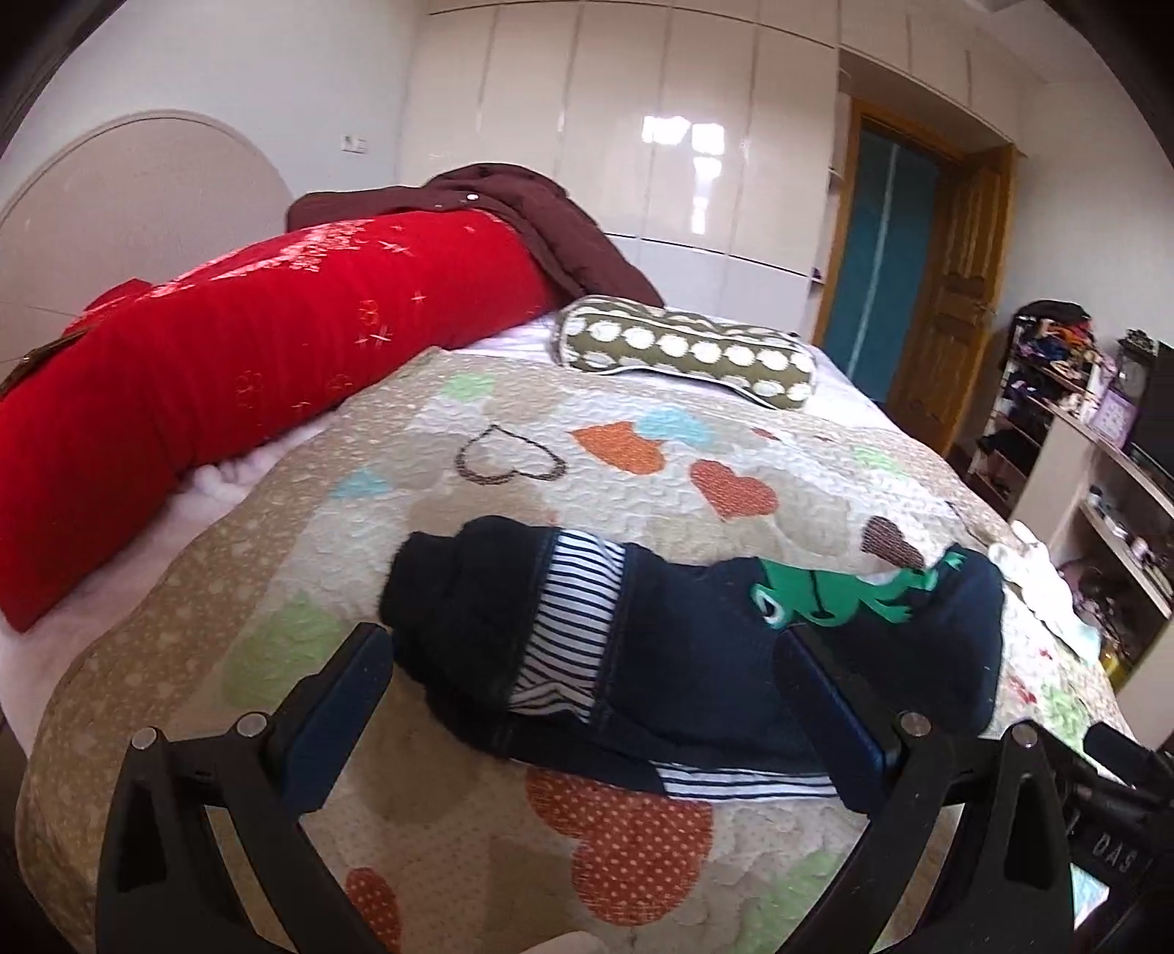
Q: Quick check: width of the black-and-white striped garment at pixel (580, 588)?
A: around 3.7 cm
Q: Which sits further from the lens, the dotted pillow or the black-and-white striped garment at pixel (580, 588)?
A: the dotted pillow
